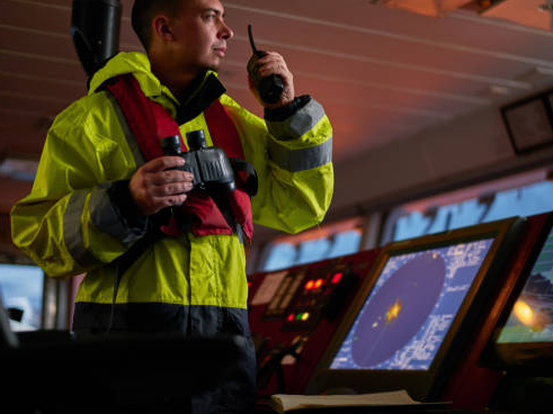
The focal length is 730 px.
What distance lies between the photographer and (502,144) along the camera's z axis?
17.4ft

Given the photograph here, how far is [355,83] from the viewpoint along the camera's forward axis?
4926mm

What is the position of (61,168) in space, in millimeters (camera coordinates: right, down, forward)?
(-399, -72, 1353)

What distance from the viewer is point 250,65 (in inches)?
59.5

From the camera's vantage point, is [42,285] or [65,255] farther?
[42,285]

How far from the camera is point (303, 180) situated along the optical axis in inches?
61.5

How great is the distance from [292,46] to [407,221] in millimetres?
2846

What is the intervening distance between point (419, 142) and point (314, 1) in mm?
2542

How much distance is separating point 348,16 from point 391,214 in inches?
121

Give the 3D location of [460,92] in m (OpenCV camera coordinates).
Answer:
(1.30, -0.81, 5.14)

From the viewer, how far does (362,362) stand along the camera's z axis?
1.80 meters

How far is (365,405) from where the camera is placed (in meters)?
1.28

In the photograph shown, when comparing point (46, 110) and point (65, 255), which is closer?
point (65, 255)

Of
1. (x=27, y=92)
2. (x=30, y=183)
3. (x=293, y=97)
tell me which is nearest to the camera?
(x=293, y=97)

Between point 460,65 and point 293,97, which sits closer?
point 293,97

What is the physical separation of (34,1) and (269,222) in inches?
101

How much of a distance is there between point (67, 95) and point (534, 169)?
3.36 meters

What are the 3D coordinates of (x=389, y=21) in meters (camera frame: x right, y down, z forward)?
(0.62, -1.02, 3.99)

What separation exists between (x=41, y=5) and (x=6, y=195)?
4.48m

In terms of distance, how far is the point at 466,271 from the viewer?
166cm

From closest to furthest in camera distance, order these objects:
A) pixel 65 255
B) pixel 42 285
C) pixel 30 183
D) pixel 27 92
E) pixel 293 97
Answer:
pixel 65 255 → pixel 293 97 → pixel 27 92 → pixel 30 183 → pixel 42 285

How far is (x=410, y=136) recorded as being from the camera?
6.10 meters

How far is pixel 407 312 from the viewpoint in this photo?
1.78 meters
